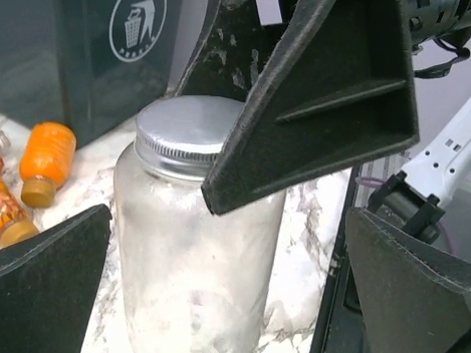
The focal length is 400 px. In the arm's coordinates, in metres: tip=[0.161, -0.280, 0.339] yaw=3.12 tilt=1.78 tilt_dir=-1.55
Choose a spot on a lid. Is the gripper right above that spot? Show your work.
Lid: at (183, 130)
Where the gripper would land: (227, 216)
Error right in the picture ~ -0.021 m
Error up in the picture ~ 0.019 m
Picture right, in the arm's axes = (cos(yaw), sin(yaw)) = (cos(3.12), sin(3.12)) = (-1.000, 0.022)
Picture up, in the arm's axes = (-sin(yaw), cos(yaw)) = (-0.022, -1.000)
Move = error right * picture right + error up * picture up = -0.021 * (-1.000, 0.022) + 0.019 * (-0.022, -1.000) = (0.021, -0.019) m
Goal = tip + move = (0.161, -0.280) + (0.021, -0.019) = (0.182, -0.299) m
Distance to move = sqrt(0.021**2 + (-0.019)**2) = 0.028 m
Lined up (within 0.02 m)? 0.028 >= 0.02, so no
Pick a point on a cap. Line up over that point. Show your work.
Cap: at (17, 232)
Where the gripper would land: (227, 216)
Error right in the picture ~ -0.207 m
Error up in the picture ~ 0.201 m, after correcting for the viewing angle (in raw pixels, the point is below the landing spot)
Picture right, in the arm's axes = (cos(yaw), sin(yaw)) = (cos(3.12), sin(3.12)) = (-1.000, 0.022)
Picture up, in the arm's axes = (-sin(yaw), cos(yaw)) = (-0.022, -1.000)
Move = error right * picture right + error up * picture up = -0.207 * (-1.000, 0.022) + 0.201 * (-0.022, -1.000) = (0.203, -0.206) m
Goal = tip + move = (0.161, -0.280) + (0.203, -0.206) = (0.364, -0.486) m
Distance to move = sqrt(0.203**2 + (-0.206)**2) = 0.289 m
Already lined up (within 0.02 m)? 0.289 >= 0.02, so no
